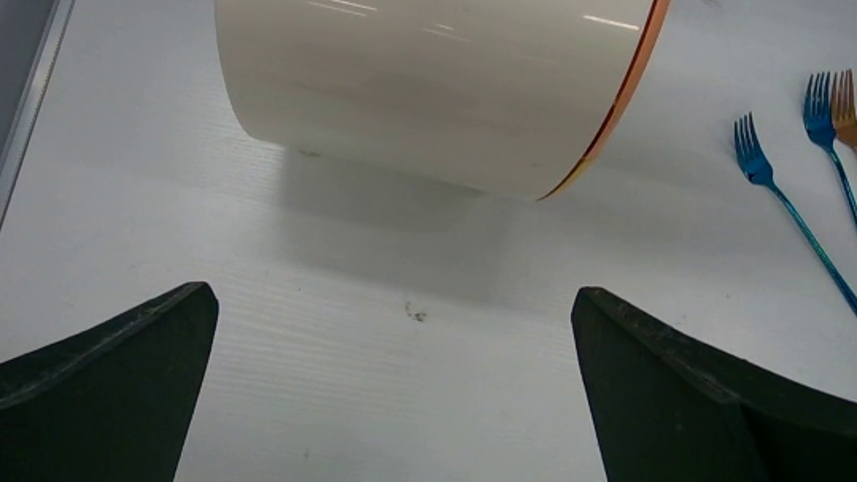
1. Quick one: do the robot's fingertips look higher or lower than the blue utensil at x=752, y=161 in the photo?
The robot's fingertips are lower in the photo.
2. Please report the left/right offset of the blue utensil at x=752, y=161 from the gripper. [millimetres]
266 mm right, roughly.
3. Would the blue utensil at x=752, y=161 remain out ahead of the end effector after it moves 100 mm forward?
yes
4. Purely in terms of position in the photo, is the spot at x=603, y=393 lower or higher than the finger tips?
The spot at x=603, y=393 is lower in the photo.
